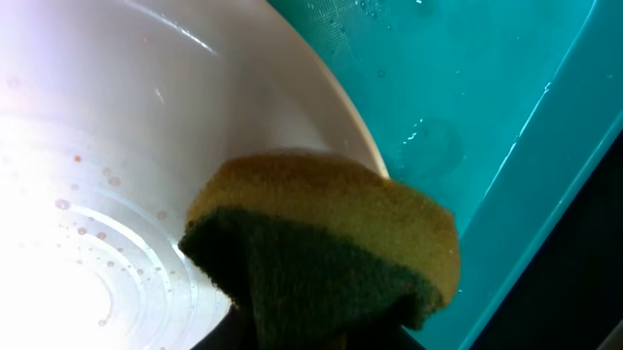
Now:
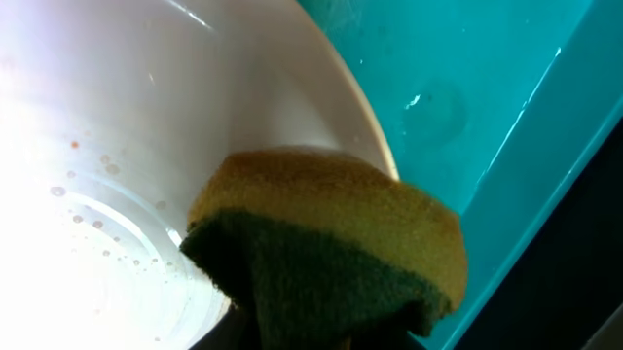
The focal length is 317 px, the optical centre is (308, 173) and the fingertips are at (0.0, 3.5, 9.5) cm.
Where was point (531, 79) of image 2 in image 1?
[521, 115]
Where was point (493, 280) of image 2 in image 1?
[489, 306]
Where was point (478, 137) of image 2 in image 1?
[473, 169]
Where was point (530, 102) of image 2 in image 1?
[521, 136]
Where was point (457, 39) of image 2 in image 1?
[451, 81]
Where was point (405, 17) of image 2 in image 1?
[402, 62]
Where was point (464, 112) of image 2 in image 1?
[460, 146]
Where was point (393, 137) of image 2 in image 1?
[393, 170]
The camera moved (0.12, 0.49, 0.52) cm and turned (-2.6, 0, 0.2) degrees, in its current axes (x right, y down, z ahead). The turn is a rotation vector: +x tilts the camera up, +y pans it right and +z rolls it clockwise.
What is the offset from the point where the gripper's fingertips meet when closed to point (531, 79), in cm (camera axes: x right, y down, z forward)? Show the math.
Same point in image 1: (521, 115)
Lens distortion: small
Corrected for the turn = (521, 115) rotated by (2.6, 0, -0.2) degrees = (523, 99)
Disparity in y = 99 - 79 = 20 px
Pixels from centre = 99 - 173 = -74 px
Depth = (focal length * move down - pixels from centre * move ahead) / disparity = (317 * 0.49 - (-74) * 0.52) / 20 = (155.33 - (-38.48)) / 20 = 193.81 / 20 = 9.7 cm
Right of the camera = (x - centre x) * depth / focal length = (531 - 308) * 9.7 / 317 = 6.8 cm
Down from the camera = (y - centre y) * depth / focal length = (79 - 173) * 9.7 / 317 = -2.9 cm
Offset = (right, down, depth) - fingertips = (6.8, -2.9, 9.7) - (0.0, 3.5, 9.5) = (6.8, -6.4, 0.2) cm
Is that point where the fingertips would close? no
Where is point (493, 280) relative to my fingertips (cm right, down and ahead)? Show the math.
Same point in image 1: (489, 306)
Lens distortion: small
Corrected for the turn = (489, 306) rotated by (2.6, 0, -0.2) degrees = (486, 289)
Disparity in y = 289 - 280 = 9 px, too small to triangulate
Depth by eye ~ 10.0 cm
Right of the camera = (x - centre x) * depth / focal length = (493 - 308) * 10.0 / 317 = 5.8 cm
Down from the camera = (y - centre y) * depth / focal length = (280 - 173) * 10.0 / 317 = 3.4 cm
Offset = (right, down, depth) - fingertips = (5.8, 3.4, 10.0) - (0.0, 3.5, 9.5) = (5.8, -0.1, 0.5) cm
Is that point where the fingertips would close? no
